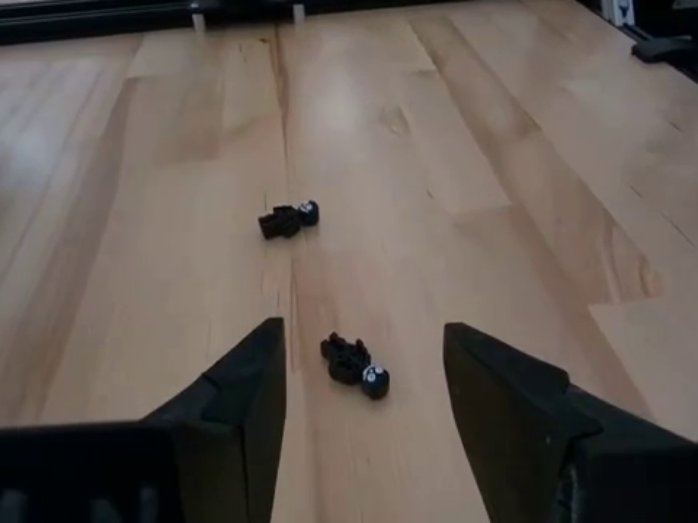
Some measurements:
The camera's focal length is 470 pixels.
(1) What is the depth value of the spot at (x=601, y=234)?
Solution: Around 0.256 metres.
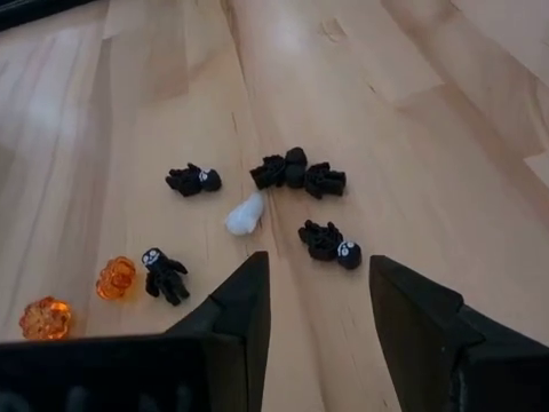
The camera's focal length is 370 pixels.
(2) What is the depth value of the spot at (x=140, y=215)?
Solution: Around 0.236 metres.
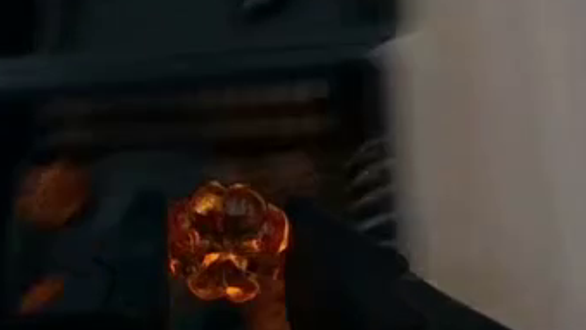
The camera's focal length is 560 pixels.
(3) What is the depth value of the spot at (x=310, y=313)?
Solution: Around 0.084 metres.
